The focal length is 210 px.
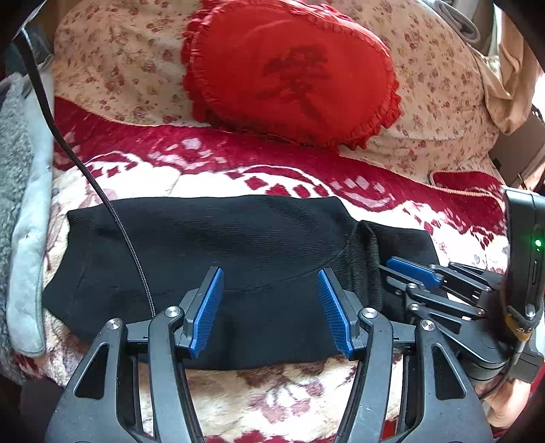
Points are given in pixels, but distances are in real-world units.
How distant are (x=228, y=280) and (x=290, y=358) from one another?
7.6 cm

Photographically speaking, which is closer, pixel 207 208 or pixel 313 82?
pixel 207 208

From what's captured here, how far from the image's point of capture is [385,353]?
5.3cm

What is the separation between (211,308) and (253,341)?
2.36 inches

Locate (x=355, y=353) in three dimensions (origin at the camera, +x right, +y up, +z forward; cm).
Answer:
(3.2, -4.9, 6.3)

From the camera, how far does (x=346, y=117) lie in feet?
1.05

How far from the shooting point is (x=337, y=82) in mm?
272

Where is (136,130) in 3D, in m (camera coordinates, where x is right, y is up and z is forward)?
(-0.231, 0.161, 0.283)

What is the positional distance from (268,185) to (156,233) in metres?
0.14

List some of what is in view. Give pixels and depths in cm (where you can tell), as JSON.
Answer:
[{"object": "floral cushion", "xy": [119, 68]}, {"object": "red-and-cream blanket", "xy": [259, 392], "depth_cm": 13.2}, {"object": "black ribbed pants", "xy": [218, 259], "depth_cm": 16.0}]

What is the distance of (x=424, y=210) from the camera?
31.3 centimetres

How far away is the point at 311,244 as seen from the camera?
7.45 inches

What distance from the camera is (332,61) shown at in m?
0.25

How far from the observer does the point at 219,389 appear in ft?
0.42

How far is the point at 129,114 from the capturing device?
32.8cm

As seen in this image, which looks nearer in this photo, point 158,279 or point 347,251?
point 158,279

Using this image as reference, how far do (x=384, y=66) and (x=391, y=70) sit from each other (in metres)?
0.02

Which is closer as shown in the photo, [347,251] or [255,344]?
[255,344]
